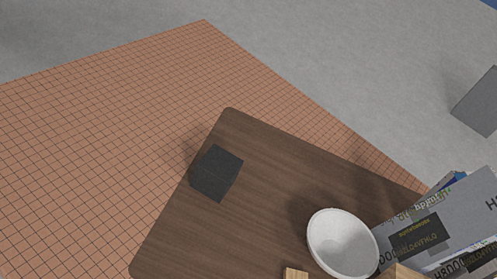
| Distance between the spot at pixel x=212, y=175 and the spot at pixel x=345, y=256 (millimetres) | 195 |
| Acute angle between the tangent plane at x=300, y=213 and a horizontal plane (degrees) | 0 |
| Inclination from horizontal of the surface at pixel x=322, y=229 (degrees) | 40 |
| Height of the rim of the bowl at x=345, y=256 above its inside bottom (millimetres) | 28 |
